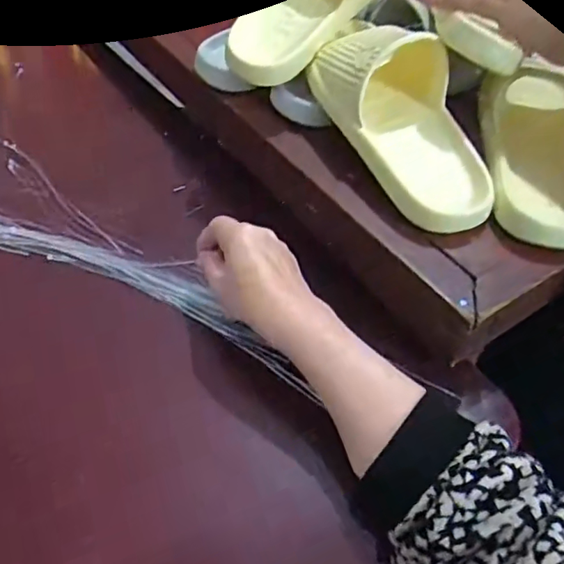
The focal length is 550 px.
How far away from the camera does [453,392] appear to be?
1.477 feet

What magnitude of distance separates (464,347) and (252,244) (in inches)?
7.16

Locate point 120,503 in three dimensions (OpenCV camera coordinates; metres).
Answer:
(-0.158, 0.217, 0.542)

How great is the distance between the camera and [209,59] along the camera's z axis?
592mm

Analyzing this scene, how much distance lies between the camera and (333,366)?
0.385 meters

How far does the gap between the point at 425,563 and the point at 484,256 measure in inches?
9.25

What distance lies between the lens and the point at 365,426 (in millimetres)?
374

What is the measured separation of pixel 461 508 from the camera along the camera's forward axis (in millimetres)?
328

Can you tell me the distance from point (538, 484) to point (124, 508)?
0.384 m

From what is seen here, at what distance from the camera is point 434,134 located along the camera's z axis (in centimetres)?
50.5

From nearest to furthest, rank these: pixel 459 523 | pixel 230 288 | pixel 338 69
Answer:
pixel 459 523 → pixel 230 288 → pixel 338 69

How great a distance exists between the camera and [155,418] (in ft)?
1.781

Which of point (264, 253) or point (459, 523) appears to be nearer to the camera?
point (459, 523)

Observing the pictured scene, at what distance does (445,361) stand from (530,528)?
153 mm

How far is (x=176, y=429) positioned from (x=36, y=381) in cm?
15.3

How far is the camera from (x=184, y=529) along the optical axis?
0.524 metres

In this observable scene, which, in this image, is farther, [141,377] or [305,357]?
[141,377]

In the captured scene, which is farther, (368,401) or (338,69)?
(338,69)

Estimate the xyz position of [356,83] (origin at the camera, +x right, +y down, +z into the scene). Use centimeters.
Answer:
(6.5, -17.3, 48.3)

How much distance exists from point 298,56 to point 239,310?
0.266 meters

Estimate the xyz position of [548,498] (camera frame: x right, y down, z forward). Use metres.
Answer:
(0.159, 0.129, 0.331)

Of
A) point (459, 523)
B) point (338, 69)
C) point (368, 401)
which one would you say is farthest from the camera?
point (338, 69)

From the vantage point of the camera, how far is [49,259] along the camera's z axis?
54.5 cm
